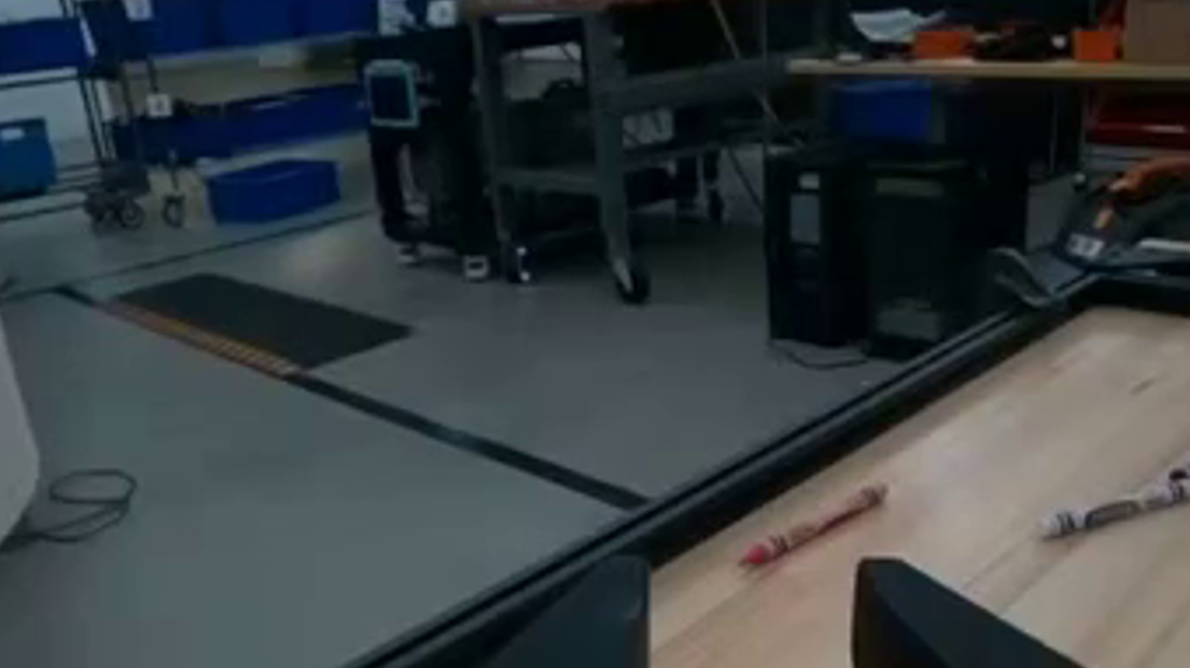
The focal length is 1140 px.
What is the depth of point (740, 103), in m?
4.277
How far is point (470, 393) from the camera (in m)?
3.122
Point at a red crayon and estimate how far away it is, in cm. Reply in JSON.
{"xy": [866, 501], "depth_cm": 51.7}
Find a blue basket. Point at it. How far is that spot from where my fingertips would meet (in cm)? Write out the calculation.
Where the fingertips would meet: pixel (763, 617), depth ≈ 11.0 cm
Blue basket: pixel (281, 187), depth ≈ 491.3 cm
Ahead = object depth - fingertip depth = 491.3 - 11.0 = 480.3 cm
Right of the fingertips ≈ -164.4 cm
Down from the fingertips ≈ -102.8 cm
Total distance = √(ahead² + right² + down²) = √(480.3² + (-164.4)² + (-102.8)²) = 518.0 cm
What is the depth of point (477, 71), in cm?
387.6
